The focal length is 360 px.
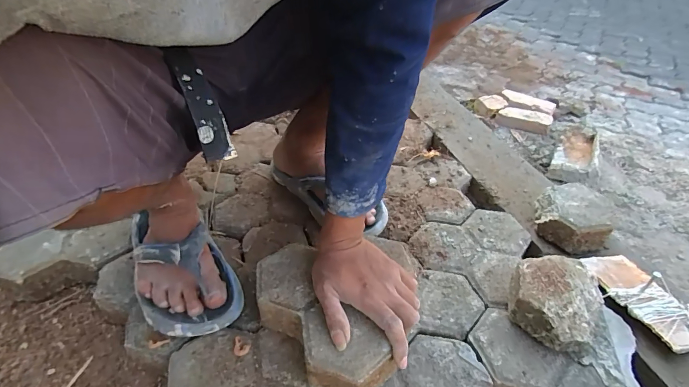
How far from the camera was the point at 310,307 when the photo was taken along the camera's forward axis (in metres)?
0.409

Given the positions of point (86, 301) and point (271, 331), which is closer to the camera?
point (271, 331)

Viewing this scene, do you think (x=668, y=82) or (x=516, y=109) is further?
(x=668, y=82)

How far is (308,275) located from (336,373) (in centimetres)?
12.3

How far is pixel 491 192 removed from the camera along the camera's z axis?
68.9 centimetres

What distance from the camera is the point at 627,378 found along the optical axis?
0.407 m

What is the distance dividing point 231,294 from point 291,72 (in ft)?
0.960

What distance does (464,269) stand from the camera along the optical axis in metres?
0.532

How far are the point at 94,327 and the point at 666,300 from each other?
30.78 inches

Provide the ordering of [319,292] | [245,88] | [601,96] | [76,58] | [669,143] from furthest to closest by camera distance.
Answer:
[601,96] > [669,143] > [245,88] > [319,292] > [76,58]

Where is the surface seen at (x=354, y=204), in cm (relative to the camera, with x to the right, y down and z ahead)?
(1.1, 1.2, 40.4)

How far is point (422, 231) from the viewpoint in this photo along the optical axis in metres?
0.589

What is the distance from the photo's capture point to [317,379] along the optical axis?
380 millimetres

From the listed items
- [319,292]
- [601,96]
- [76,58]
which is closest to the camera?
[76,58]

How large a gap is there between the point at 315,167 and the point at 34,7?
0.469 m

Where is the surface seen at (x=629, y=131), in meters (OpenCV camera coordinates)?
(1.100, -0.240, 1.404)

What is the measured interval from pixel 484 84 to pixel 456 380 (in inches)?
63.28

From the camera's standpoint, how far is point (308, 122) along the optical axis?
1.818 feet

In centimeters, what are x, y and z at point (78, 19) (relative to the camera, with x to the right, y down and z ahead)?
(-10.8, -7.1, 14.7)

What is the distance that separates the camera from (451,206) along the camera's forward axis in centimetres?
64.1

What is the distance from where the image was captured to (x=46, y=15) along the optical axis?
13.9 centimetres

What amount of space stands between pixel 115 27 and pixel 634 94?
2.112 m

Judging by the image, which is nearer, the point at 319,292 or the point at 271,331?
the point at 319,292
